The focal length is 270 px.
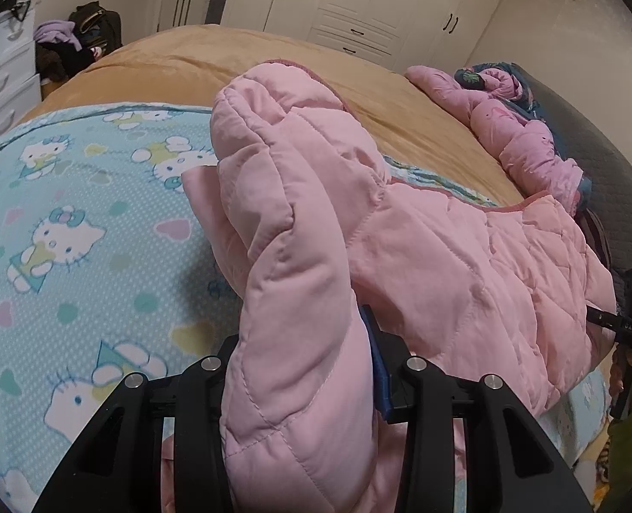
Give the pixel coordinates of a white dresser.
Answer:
(0,84)

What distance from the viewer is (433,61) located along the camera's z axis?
6.170 feet

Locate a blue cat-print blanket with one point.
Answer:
[64, 234]

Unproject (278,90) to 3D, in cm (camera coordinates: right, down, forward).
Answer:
(-2.2, -9.6, 13.0)

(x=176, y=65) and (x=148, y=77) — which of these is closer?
(x=148, y=77)

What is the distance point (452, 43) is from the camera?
1675mm

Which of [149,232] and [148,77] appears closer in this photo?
[149,232]

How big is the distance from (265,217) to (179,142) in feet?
0.993

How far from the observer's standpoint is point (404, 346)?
8.8 centimetres

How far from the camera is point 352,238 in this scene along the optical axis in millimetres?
123

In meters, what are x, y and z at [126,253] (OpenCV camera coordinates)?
(-0.168, -0.002, 0.192)

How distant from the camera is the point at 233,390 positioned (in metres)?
0.065

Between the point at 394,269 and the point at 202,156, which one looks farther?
the point at 202,156

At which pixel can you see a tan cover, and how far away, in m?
[193, 58], 0.507 m

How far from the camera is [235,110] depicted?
11.0 centimetres

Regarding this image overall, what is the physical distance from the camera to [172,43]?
578 mm

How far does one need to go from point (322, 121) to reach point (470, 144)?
3.232ft

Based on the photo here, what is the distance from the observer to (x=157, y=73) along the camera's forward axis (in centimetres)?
40.4

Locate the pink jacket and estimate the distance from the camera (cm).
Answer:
(421, 251), 11.6 cm

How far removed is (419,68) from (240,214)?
1.653 m

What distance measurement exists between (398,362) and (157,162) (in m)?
0.321
